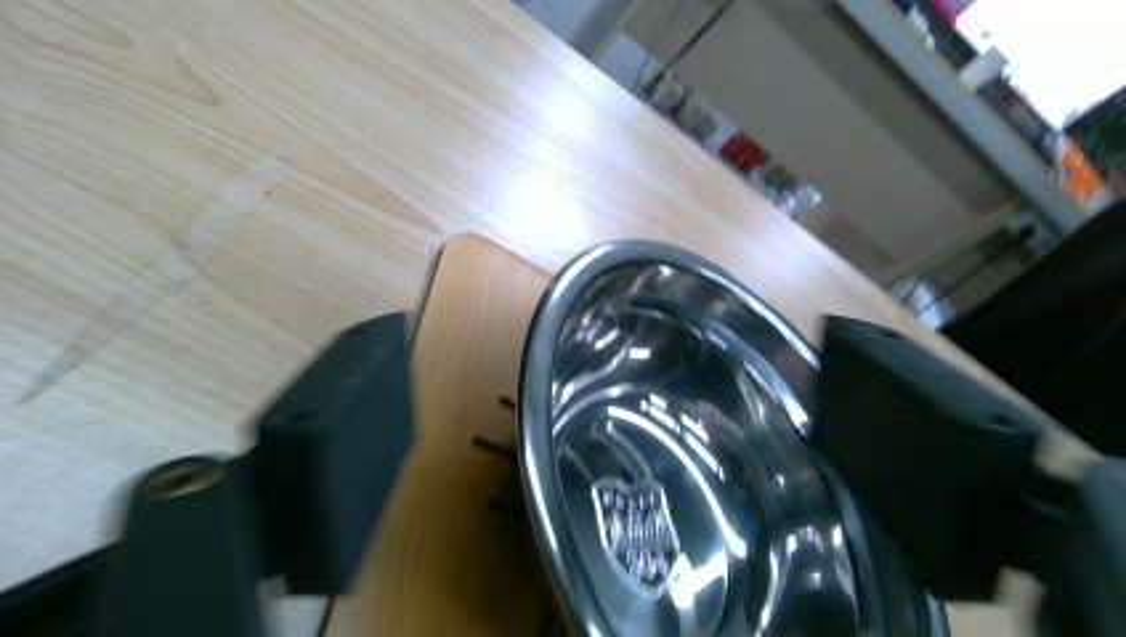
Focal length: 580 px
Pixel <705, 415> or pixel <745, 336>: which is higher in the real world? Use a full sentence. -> Of pixel <705, 415> and pixel <745, 336>, pixel <745, 336> is higher.
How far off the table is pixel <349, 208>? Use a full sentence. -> Measured up from the table, pixel <349, 208> is at 0 mm.
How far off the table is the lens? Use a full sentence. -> The camera is 129 mm above the table.
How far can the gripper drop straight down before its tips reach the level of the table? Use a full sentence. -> To bring its tips level with the table, the hand must descend 60 mm.
